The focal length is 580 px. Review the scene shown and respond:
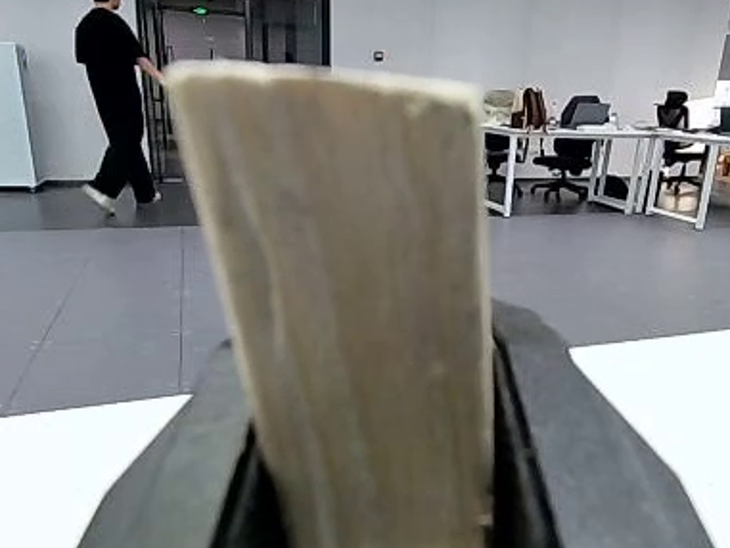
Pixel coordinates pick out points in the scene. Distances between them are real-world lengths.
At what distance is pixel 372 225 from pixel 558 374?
1.16 inches

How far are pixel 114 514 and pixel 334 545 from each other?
2.3 centimetres

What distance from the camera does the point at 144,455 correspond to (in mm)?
64

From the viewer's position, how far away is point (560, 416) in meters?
0.060

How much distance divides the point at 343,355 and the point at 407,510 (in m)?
0.020

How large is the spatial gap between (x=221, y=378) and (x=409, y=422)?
26 millimetres

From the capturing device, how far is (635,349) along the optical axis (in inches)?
22.36

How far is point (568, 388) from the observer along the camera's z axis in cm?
6.4

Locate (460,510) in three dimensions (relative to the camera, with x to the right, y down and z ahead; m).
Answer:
(0.011, 0.027, 0.064)

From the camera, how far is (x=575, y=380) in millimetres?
65

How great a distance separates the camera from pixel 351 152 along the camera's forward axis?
0.055 m

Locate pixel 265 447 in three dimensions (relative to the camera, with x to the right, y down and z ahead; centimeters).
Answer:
(-1.1, 1.9, 6.4)

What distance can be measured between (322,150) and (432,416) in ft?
0.096

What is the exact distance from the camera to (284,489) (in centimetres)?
6.5

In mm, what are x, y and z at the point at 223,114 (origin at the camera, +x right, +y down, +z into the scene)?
(-13, -14, 55)

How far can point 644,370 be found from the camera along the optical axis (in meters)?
0.520

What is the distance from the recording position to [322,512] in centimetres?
6.5
